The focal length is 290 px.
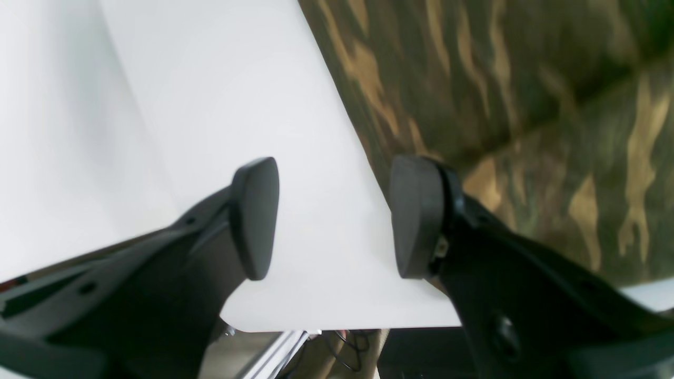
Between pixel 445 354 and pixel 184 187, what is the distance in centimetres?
59.6

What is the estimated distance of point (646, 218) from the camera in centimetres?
16.8

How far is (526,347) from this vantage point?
0.199ft

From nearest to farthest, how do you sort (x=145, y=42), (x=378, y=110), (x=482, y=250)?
1. (x=482, y=250)
2. (x=378, y=110)
3. (x=145, y=42)

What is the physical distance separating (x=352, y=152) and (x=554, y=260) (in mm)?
189

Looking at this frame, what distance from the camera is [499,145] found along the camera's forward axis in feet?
0.620

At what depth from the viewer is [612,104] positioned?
6.22 inches

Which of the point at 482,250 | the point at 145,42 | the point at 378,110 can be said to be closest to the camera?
the point at 482,250

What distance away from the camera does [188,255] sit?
0.231 ft

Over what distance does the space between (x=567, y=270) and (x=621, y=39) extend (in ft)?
0.548

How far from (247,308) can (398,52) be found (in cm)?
31.1

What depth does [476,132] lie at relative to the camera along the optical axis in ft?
0.634

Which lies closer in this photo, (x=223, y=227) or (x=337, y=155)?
(x=223, y=227)

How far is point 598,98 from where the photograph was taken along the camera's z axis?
0.529 feet

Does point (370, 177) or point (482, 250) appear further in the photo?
point (370, 177)

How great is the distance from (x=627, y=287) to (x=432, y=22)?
0.212 meters

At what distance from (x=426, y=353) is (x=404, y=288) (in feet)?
1.587

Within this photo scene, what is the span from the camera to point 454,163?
20.7cm

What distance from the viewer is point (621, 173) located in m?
0.166

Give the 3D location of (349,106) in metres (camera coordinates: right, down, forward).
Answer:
(0.006, -0.069, 0.228)

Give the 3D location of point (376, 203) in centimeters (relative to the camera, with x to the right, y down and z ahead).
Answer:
(2.8, 0.9, 23.9)

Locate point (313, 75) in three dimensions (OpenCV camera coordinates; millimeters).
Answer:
(-25, -98, 239)

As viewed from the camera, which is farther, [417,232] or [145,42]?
[145,42]
